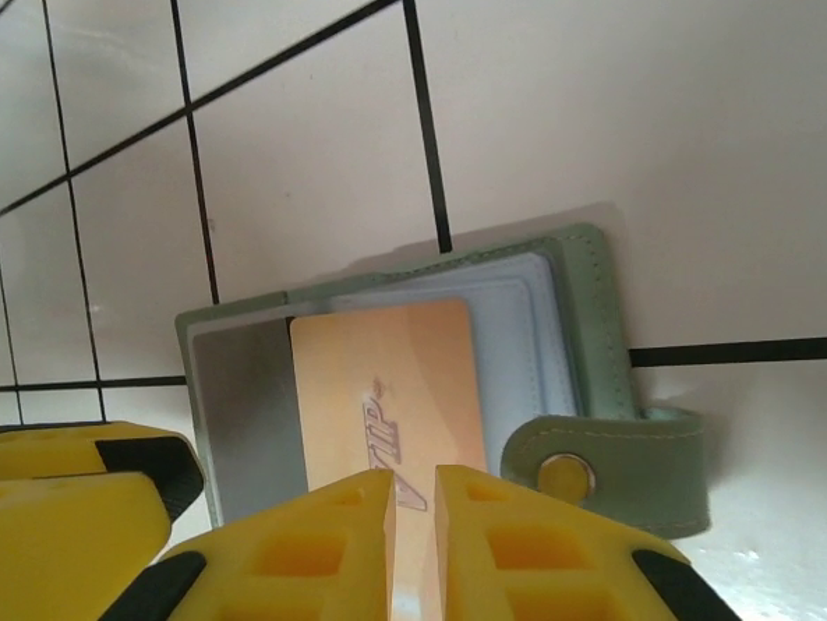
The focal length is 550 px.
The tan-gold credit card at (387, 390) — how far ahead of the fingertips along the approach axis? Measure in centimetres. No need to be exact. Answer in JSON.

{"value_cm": 5}

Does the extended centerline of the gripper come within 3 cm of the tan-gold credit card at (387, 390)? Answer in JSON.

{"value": true}

